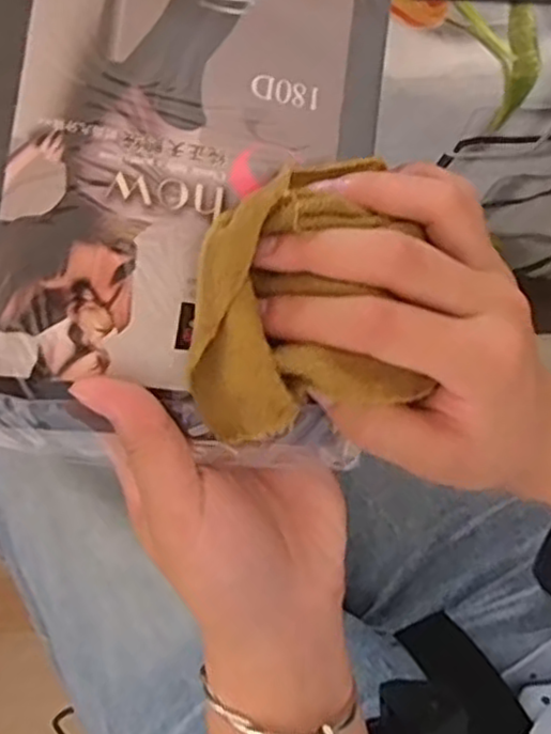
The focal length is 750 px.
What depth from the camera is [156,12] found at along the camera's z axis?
9.32 inches

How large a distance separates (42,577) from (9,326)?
1.127 feet

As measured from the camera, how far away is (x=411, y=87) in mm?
361

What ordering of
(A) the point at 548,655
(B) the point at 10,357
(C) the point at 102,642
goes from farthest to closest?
(C) the point at 102,642, (A) the point at 548,655, (B) the point at 10,357

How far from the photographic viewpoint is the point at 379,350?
0.242 metres

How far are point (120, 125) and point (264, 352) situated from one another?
0.289ft

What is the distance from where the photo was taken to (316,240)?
0.795 feet

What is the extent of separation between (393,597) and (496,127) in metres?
0.295

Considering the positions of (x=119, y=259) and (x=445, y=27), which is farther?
(x=445, y=27)

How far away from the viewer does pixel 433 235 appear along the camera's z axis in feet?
0.854

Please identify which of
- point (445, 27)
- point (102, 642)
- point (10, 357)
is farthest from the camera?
point (102, 642)

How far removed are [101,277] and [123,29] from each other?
3.25 inches

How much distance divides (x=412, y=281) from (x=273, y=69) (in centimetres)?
8.9

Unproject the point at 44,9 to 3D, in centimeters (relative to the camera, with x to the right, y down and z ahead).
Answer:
(-7.5, -11.6, 22.5)

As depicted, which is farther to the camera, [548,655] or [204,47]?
[548,655]

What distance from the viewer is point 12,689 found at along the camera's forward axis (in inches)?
39.42

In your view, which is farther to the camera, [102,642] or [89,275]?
[102,642]

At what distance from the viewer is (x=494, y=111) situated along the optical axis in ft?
1.265

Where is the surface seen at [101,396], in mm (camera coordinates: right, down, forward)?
(-55, 8, 238)

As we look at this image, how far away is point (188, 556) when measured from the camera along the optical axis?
0.820 ft

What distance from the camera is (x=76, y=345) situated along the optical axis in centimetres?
24.2

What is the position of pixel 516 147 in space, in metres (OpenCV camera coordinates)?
(0.139, -0.128, 0.424)

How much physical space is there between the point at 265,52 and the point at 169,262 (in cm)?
8.2
